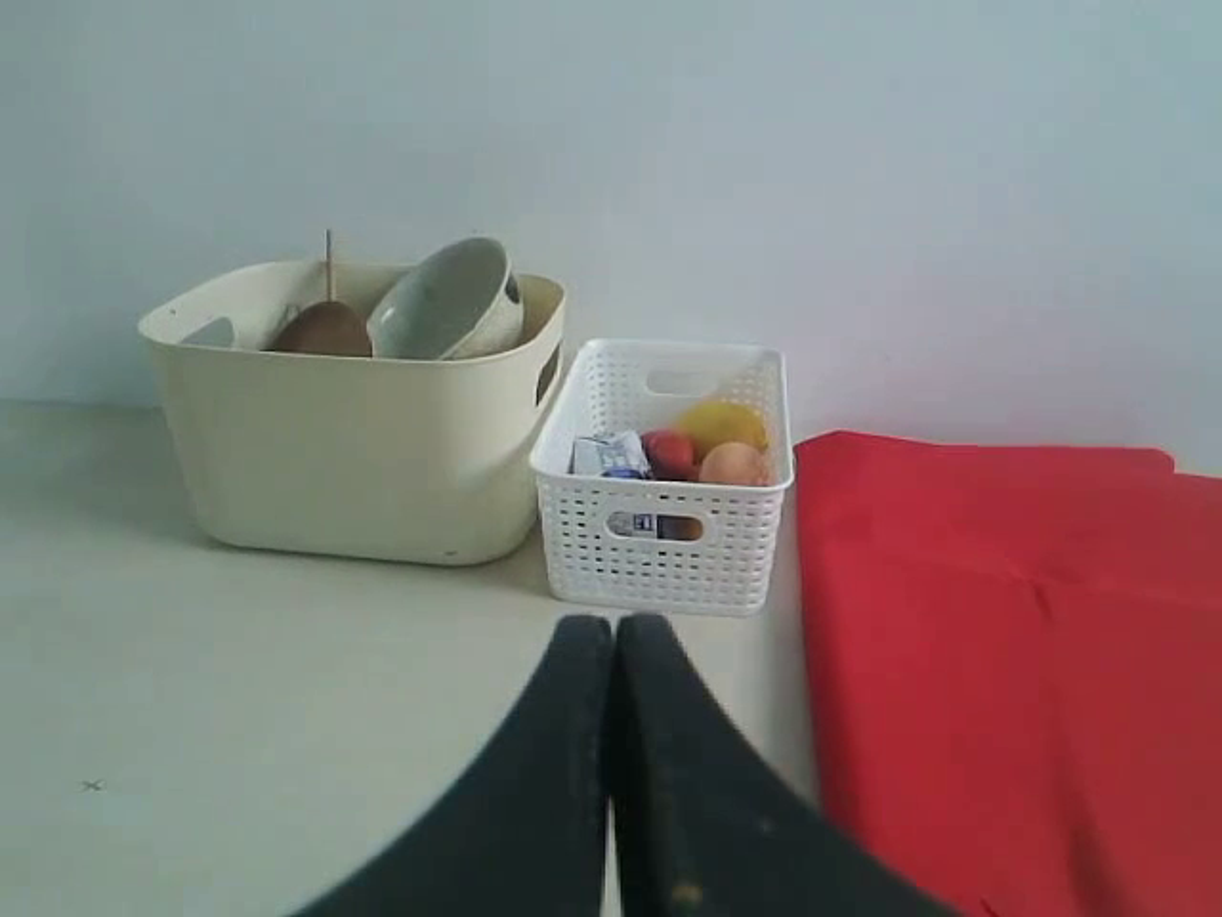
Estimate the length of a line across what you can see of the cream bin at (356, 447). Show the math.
True size ≈ 22.2 cm
Opposite edges: (161, 397), (538, 424)
Size in the image = √((538 - 161)² + (424 - 397)²) = 378 px
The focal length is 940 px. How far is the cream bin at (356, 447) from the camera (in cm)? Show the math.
Depth = focal length · true size / size in the image = 940 · 22.2 / 378 = 55.2 cm
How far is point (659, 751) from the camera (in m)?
0.084
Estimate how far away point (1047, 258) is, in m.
0.634
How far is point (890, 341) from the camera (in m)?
0.677
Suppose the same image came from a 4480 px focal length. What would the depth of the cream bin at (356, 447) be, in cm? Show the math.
Depth = focal length · true size / size in the image = 4480 · 22.2 / 378 = 263.1 cm
